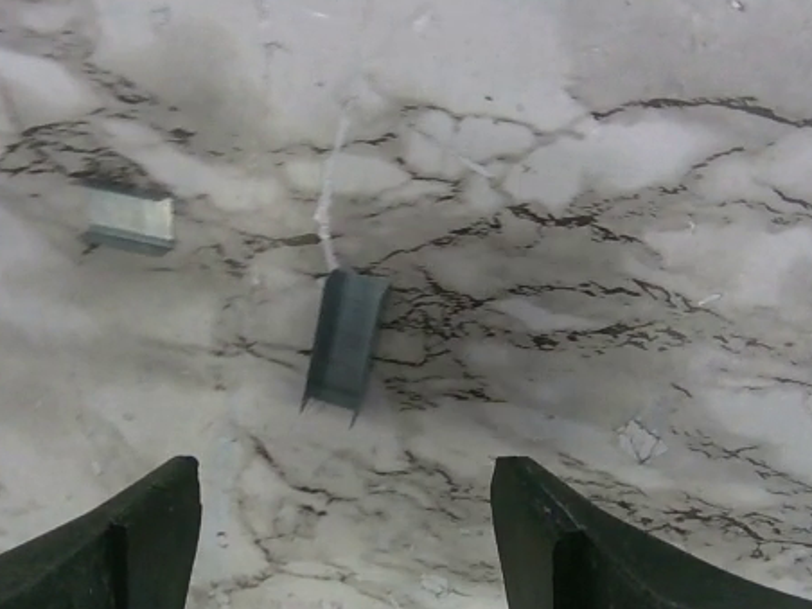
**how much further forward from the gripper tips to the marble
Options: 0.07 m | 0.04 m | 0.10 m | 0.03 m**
0.03 m

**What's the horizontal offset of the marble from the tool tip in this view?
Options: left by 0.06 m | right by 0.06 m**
right by 0.06 m

